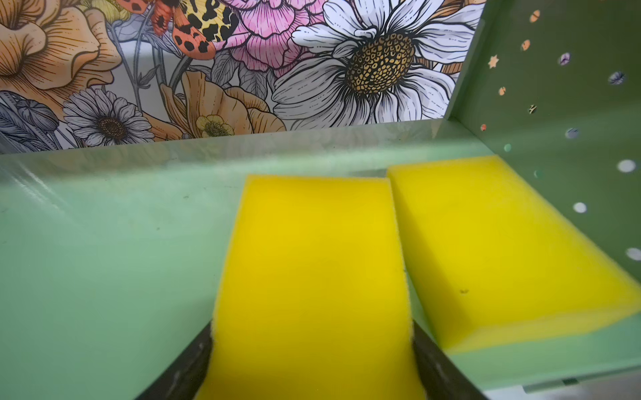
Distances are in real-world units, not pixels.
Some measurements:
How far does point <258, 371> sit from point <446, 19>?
0.423 meters
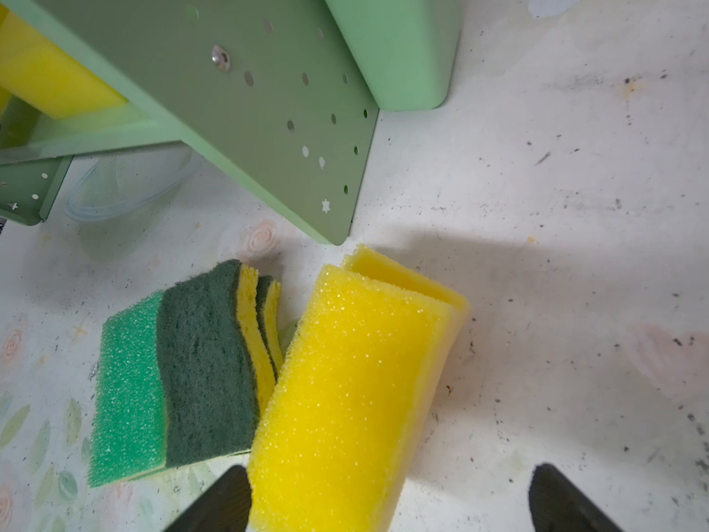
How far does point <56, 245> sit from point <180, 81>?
0.459 meters
